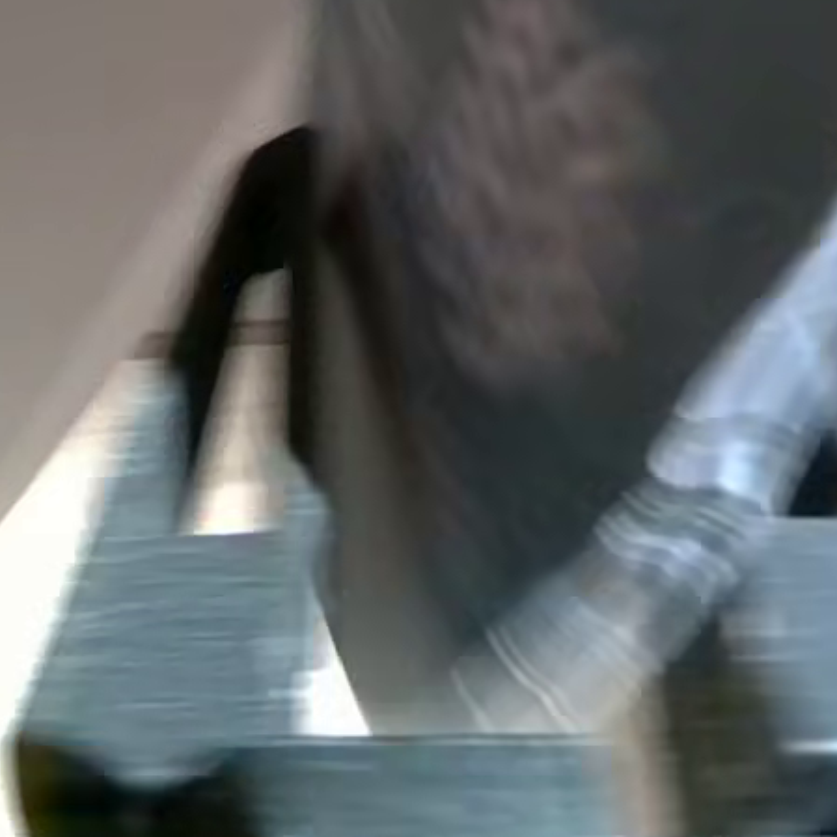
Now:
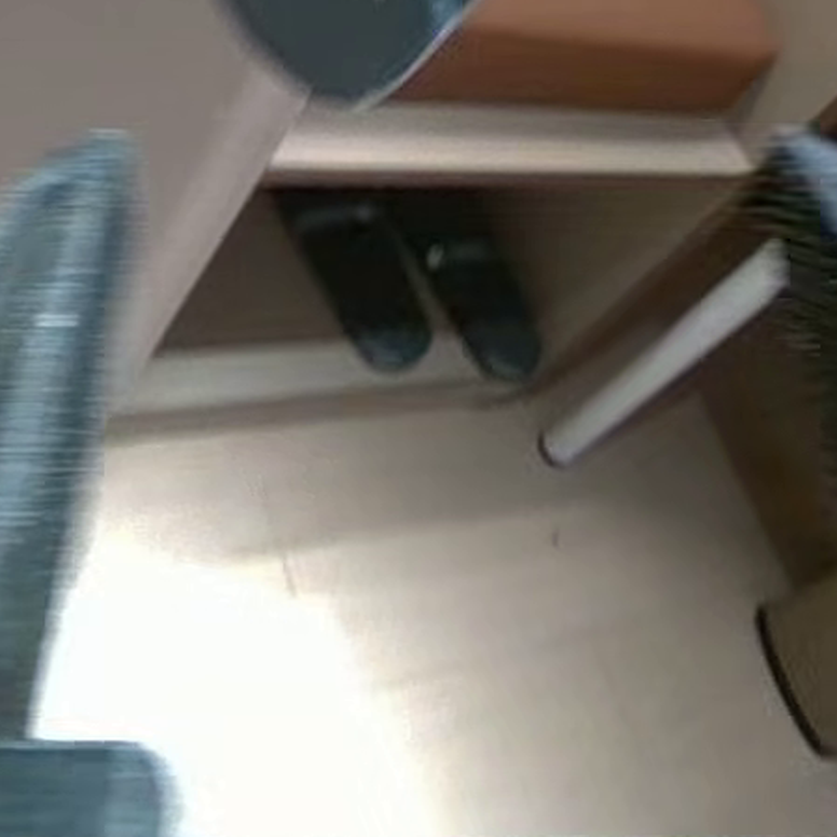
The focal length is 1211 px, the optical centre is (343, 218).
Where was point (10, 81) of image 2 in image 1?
out of view
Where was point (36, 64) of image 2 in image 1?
out of view
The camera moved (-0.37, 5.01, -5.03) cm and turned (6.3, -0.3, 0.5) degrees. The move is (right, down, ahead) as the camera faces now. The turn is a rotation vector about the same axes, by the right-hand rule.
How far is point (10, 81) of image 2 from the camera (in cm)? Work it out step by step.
In image 1: out of view, so can't triangulate
Estimated depth ≈ 32.8 cm
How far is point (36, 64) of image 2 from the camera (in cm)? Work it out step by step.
In image 1: out of view, so can't triangulate
Estimated depth ≈ 32.5 cm
